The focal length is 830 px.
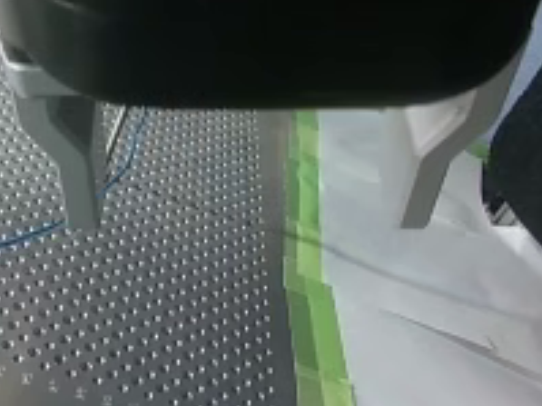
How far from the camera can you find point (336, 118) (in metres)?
1.109

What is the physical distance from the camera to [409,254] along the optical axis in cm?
94.0

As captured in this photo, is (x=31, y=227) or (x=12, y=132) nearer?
(x=31, y=227)

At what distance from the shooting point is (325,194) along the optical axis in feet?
3.100

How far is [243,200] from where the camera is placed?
862 millimetres

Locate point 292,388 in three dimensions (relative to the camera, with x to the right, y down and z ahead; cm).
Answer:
(1.7, 15.0, 68.2)

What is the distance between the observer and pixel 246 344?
698 mm

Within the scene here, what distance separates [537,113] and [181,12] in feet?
3.623

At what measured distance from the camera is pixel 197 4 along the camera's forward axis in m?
0.085

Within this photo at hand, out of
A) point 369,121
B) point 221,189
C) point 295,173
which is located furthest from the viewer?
point 369,121

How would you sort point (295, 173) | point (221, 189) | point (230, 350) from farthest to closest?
1. point (295, 173)
2. point (221, 189)
3. point (230, 350)

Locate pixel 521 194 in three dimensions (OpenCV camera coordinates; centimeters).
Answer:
(32.3, -1.1, 112.0)

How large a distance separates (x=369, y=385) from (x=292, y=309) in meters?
0.093

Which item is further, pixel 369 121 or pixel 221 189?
pixel 369 121

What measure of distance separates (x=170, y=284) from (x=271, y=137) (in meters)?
0.325

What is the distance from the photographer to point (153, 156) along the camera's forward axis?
2.800 ft

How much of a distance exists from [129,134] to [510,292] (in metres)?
0.464

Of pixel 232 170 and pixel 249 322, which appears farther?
pixel 232 170

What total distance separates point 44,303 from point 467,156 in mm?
744

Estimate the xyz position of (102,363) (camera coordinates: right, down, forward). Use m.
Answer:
(-0.126, 0.121, 0.614)

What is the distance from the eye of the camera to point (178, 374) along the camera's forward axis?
0.639 metres

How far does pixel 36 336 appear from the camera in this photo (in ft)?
1.985

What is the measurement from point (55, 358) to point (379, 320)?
0.337 meters
